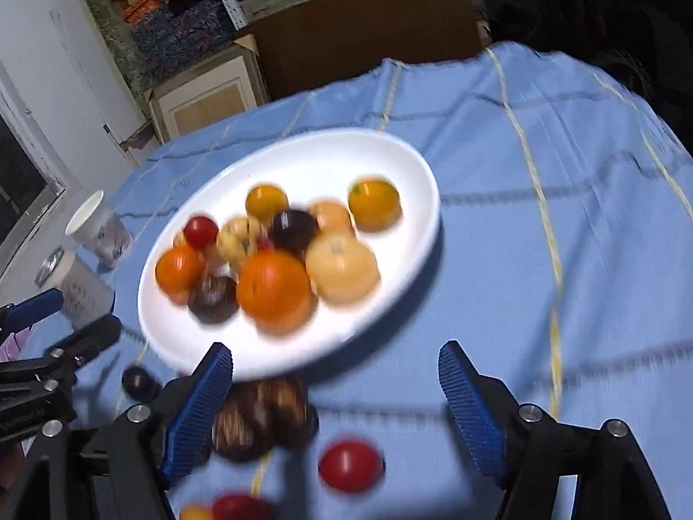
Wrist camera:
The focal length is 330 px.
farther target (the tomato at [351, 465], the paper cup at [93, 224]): The paper cup
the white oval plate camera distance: 32.3 centimetres
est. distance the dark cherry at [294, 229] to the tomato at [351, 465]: 13.6 centimetres
